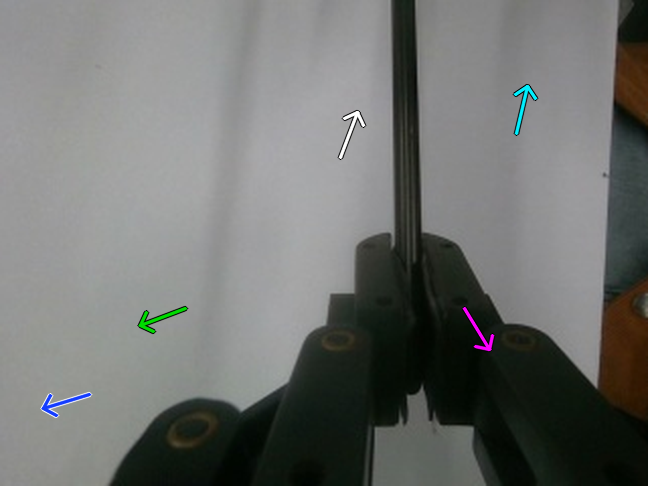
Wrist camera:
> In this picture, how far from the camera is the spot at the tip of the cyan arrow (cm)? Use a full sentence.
The range from the camera to the spot at the tip of the cyan arrow is 19.5 cm.
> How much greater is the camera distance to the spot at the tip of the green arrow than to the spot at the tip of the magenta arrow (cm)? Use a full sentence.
From the camera, the spot at the tip of the green arrow is more distant than the spot at the tip of the magenta arrow by 9.4 cm.
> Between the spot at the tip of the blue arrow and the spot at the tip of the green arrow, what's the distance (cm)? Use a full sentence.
The spot at the tip of the blue arrow and the spot at the tip of the green arrow sit about 3.9 cm from each other.
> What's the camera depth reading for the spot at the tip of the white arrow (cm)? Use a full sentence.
From the look of it, the spot at the tip of the white arrow is 18.6 cm from the camera.
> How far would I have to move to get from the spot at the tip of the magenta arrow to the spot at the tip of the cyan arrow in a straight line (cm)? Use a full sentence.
distance from the spot at the tip of the magenta arrow to the spot at the tip of the cyan arrow is roughly 17.0 cm
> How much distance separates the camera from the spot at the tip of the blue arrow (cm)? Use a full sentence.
The estimated depth of the spot at the tip of the blue arrow from the camera is 15.3 cm.
